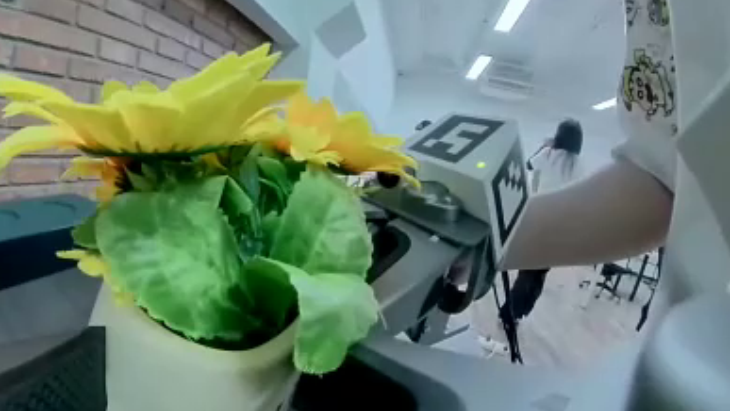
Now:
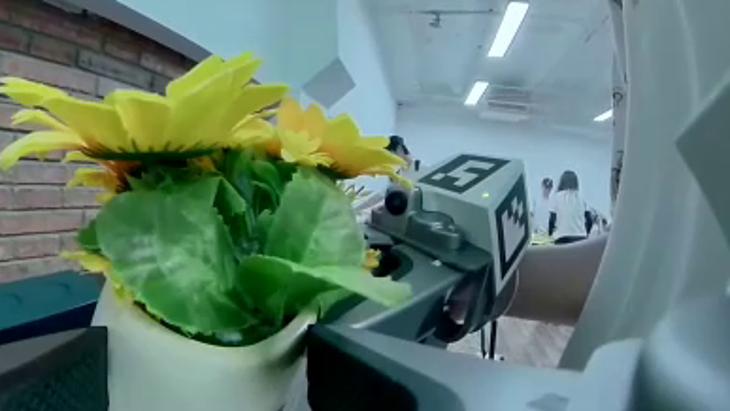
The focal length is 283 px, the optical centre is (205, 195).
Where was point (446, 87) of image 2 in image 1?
[448, 59]
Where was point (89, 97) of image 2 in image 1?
[97, 11]
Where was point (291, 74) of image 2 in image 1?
[303, 17]
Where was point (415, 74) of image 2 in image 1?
[419, 43]
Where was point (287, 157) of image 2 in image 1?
moved
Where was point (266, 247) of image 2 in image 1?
moved
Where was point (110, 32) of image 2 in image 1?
out of view
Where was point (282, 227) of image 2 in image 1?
moved
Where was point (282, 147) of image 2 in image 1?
moved
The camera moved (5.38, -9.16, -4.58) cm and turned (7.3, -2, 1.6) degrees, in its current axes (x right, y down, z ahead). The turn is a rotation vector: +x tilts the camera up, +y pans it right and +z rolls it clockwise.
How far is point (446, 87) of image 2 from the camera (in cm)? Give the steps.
Match in image 1: (448, 59)
Lens distortion: too large to triangulate
Depth by eye: about 378.7 cm
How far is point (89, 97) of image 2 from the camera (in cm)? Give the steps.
Match in image 1: (97, 11)
Lens distortion: too large to triangulate
Depth by eye: about 65.9 cm
